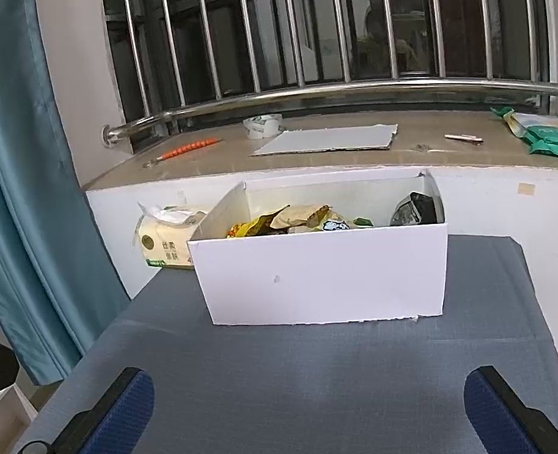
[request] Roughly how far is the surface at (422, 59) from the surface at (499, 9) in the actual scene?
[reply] Around 29 cm
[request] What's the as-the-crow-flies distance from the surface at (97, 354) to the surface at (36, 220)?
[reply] Around 37 cm
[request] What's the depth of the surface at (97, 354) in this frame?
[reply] Around 43 cm
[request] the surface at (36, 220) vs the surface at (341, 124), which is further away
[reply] The surface at (341, 124)
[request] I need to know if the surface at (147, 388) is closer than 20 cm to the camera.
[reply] Yep
